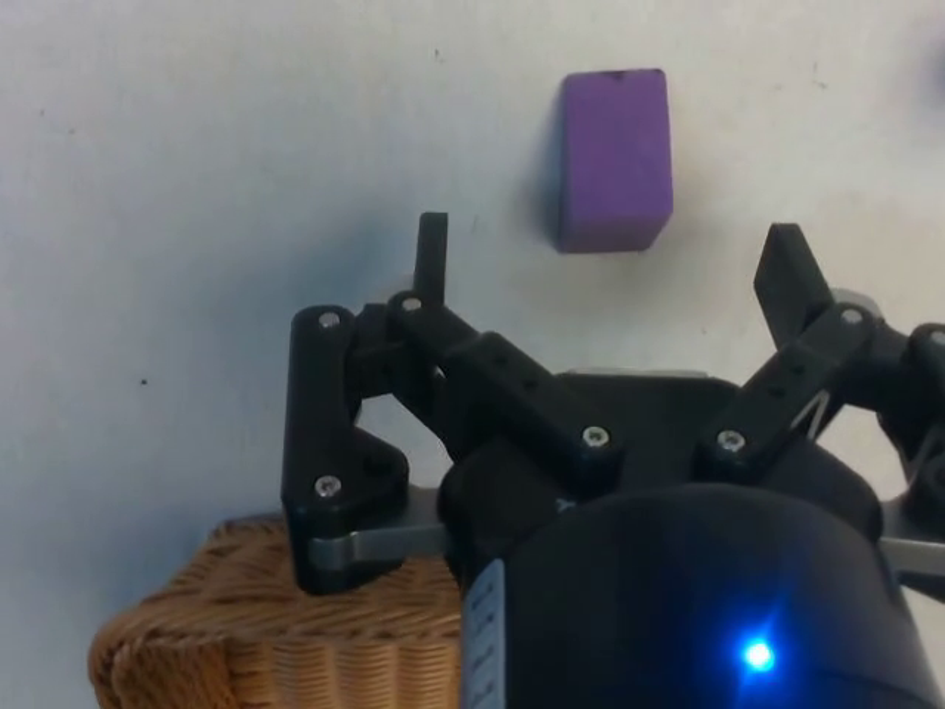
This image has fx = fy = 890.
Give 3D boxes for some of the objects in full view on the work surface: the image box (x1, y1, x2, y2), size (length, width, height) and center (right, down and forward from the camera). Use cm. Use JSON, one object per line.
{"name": "purple block", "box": [558, 69, 673, 253], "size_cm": [5.0, 2.8, 3.4], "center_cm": [3.9, -5.1, 25.6]}

